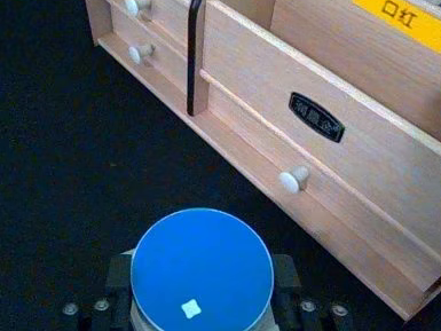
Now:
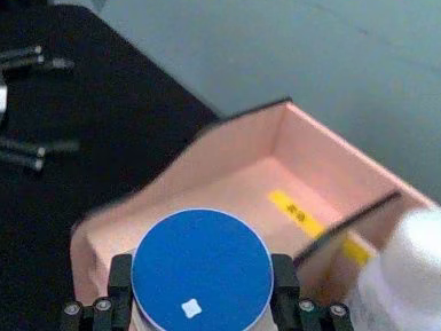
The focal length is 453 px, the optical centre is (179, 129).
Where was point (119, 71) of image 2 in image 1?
out of view
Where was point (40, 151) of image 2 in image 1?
out of view
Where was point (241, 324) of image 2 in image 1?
moved
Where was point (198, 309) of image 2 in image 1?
moved
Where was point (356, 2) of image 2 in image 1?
out of view
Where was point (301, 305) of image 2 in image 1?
on the gripper
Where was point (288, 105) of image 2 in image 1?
out of view
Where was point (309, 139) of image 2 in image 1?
out of view
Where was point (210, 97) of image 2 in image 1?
out of view
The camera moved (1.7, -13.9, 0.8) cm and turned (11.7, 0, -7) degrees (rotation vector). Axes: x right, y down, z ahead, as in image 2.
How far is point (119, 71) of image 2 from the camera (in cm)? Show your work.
Same point in image 1: out of view, so can't triangulate
Estimated depth ≈ 66.0 cm
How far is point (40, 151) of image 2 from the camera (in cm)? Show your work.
Same point in image 1: out of view, so can't triangulate
Estimated depth ≈ 32.1 cm
